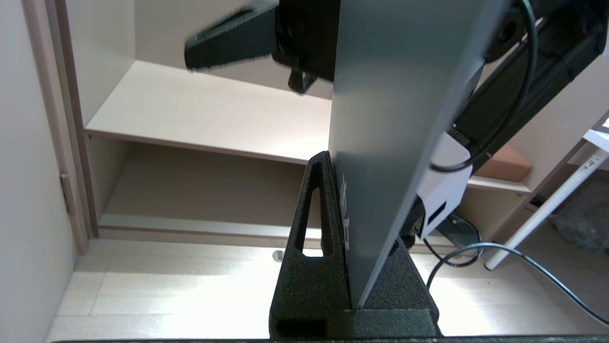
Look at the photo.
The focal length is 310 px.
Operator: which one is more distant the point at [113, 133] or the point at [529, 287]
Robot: the point at [529, 287]
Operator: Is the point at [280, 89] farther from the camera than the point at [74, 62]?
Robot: yep
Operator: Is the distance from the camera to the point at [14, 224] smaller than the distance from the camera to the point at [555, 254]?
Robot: yep
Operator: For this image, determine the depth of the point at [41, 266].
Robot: ~25.7 inches
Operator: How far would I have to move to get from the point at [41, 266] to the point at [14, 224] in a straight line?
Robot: ~6.4 inches
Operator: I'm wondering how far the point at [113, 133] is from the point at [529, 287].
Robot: ~71.3 inches
